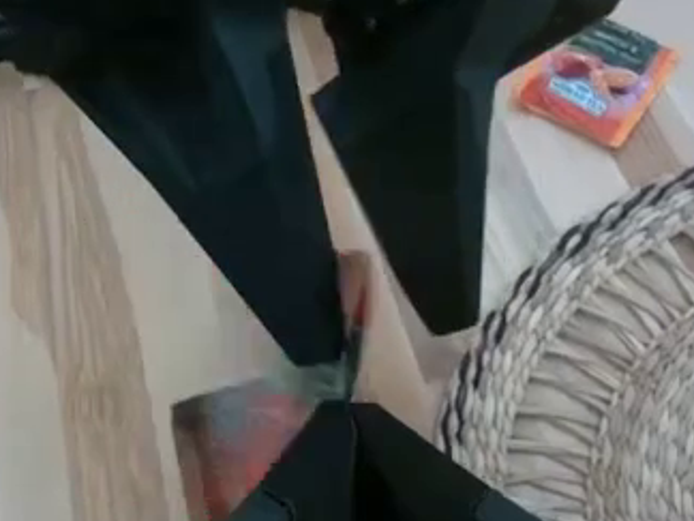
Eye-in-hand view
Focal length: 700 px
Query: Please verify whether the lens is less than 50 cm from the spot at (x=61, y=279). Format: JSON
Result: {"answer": true}
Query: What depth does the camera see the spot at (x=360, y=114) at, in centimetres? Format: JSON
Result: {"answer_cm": 17.3}
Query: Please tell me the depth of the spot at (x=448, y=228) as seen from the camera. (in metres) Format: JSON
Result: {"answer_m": 0.152}
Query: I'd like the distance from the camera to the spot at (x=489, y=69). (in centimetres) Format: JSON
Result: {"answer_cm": 16.3}
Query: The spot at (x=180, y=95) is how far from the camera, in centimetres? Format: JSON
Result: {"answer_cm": 12.5}
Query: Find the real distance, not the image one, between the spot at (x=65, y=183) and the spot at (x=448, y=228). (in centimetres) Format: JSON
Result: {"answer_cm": 30.7}
